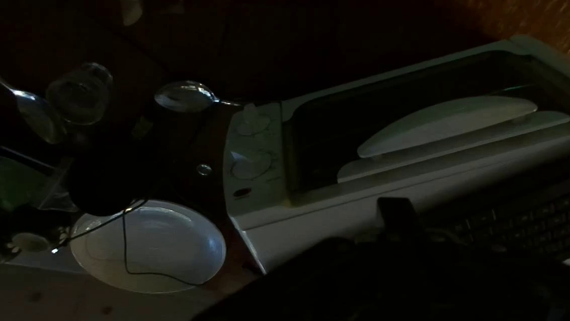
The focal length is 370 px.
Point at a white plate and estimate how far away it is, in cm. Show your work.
Position in the image: (150, 247)
Endpoints: (80, 265), (221, 233)
Span in pixels = sqrt((221 - 80)**2 + (265 - 233)**2) = 145 px
Actual span ~ 22.5 cm
Depth = focal length * actual span / span in pixels = 370 * 22.5 / 145 = 57.4 cm
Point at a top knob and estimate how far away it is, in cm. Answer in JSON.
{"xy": [250, 165], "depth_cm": 35.4}
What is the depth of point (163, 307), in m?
1.628
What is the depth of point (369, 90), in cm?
43.1
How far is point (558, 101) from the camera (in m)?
0.335
